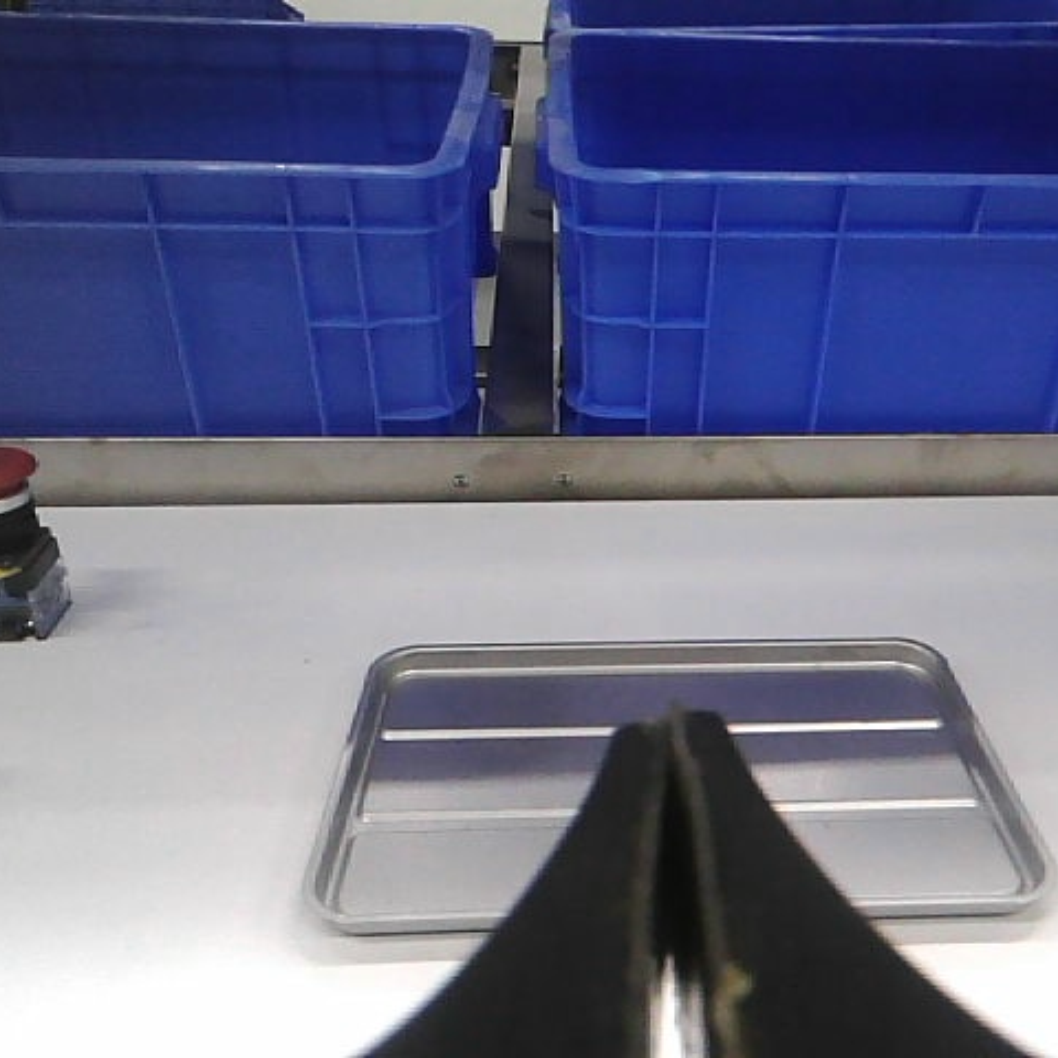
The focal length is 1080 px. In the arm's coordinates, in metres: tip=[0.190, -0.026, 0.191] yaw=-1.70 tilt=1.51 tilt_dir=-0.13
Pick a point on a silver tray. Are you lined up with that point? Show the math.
Silver tray: pixel (472, 750)
Going straight down, the gripper lands: below the image
Gap right in the image ~ -0.067 m
Gap up in the image ~ 0.240 m
Image right, in the arm's axes = (cos(yaw), sin(yaw)) = (cos(-1.70), sin(-1.70)) = (-0.129, -0.992)
Image up, in the arm's axes = (-sin(yaw), cos(yaw)) = (0.992, -0.129)
Move = gap right * image right + gap up * image up = -0.067 * (-0.129, -0.992) + 0.240 * (0.992, -0.129) = (0.247, 0.036) m
Goal = tip + move = (0.190, -0.026) + (0.247, 0.036) = (0.437, 0.010) m
Length of the move = sqrt(0.247**2 + 0.036**2) = 0.250 m
Lined up (within 0.02 m)? 0.250 >= 0.02, so no
